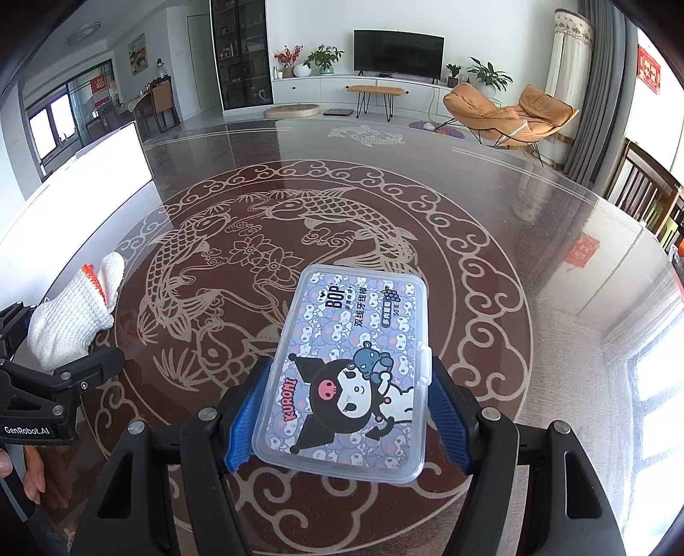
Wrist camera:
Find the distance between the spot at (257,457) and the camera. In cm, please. 8.3 centimeters.
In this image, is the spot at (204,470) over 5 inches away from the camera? No.
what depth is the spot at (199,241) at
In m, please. 0.161 meters.
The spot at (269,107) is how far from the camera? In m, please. 2.422 meters.
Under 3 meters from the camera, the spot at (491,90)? Yes.
